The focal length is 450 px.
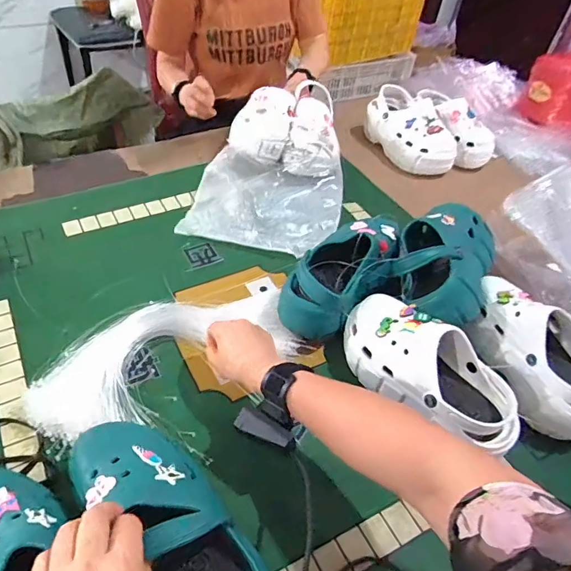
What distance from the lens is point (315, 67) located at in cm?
116.4

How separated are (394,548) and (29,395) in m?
0.464

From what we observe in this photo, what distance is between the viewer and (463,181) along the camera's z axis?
110.2 cm

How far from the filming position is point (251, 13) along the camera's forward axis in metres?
1.072

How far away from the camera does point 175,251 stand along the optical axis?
30.61 inches

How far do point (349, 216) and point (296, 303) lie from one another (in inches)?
12.93

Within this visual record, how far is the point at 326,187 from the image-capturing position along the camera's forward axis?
2.966 ft

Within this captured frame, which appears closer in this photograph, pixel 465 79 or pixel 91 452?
pixel 91 452

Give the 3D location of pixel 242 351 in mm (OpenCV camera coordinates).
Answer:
(-54, 84, 543)

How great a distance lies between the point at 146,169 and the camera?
3.082 ft

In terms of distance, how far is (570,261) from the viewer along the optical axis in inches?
29.13

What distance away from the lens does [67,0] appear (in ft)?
7.500

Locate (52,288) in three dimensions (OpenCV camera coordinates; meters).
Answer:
(-0.370, 0.007, 0.686)

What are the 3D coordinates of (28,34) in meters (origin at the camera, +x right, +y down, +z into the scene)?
(-1.324, -1.276, 2.306)

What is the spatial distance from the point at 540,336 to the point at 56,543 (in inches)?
22.96

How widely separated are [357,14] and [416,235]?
1.778 metres

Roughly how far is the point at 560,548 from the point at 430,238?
1.846 ft

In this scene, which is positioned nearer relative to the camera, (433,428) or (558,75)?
(433,428)

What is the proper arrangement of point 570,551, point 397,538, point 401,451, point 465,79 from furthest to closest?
1. point 465,79
2. point 397,538
3. point 401,451
4. point 570,551

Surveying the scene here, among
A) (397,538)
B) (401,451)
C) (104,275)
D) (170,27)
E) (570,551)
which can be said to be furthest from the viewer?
(170,27)

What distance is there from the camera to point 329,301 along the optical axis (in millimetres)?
600

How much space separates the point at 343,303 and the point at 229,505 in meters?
0.293

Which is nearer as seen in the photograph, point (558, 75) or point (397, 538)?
point (397, 538)
